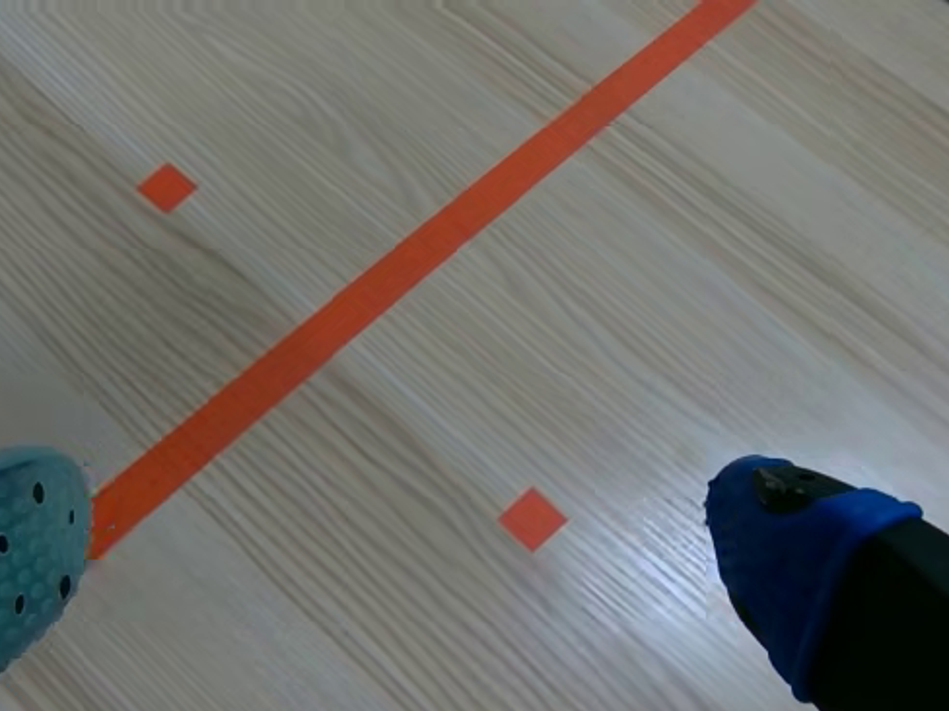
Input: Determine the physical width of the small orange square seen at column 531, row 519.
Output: About 1.9 centimeters
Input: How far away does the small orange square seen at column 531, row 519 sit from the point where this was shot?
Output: About 30.0 centimeters
